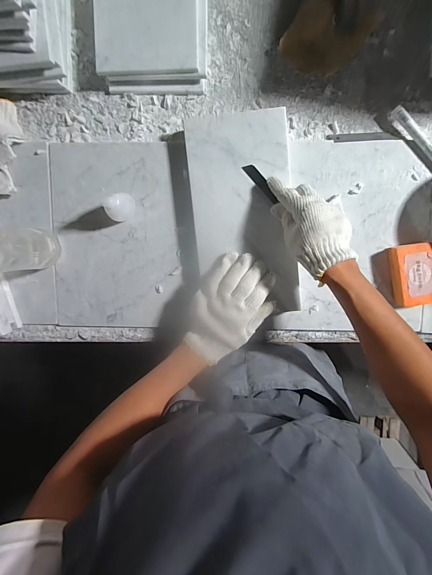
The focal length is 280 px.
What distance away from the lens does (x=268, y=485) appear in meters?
0.18

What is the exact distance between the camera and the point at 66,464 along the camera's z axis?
1.009 ft

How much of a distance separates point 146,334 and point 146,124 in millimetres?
354

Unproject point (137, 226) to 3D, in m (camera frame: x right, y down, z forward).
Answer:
(-0.129, -0.103, 0.466)

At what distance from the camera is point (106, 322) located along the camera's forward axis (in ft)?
1.62

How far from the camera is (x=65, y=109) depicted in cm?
45.6

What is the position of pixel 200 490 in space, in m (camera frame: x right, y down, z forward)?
(-0.009, 0.131, 0.192)

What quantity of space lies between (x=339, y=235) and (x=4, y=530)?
42.9 centimetres

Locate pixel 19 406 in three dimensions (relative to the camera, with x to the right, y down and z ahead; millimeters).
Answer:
(-1089, 654, 1658)

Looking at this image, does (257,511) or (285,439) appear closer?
(257,511)

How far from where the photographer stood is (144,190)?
0.46 meters

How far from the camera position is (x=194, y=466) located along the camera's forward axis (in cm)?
21.1

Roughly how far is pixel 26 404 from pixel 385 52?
210.3 cm

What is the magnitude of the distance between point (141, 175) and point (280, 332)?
13.75 inches

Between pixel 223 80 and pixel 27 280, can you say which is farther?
pixel 27 280

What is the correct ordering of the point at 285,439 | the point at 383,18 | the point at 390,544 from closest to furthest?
the point at 390,544, the point at 285,439, the point at 383,18

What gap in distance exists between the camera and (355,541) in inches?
6.26

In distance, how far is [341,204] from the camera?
0.43m

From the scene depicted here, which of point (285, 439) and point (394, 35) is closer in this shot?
point (285, 439)

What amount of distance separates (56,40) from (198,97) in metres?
0.21

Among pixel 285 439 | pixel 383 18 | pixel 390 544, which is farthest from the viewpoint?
pixel 383 18

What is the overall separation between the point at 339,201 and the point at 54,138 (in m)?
0.47

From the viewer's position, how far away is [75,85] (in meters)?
0.45
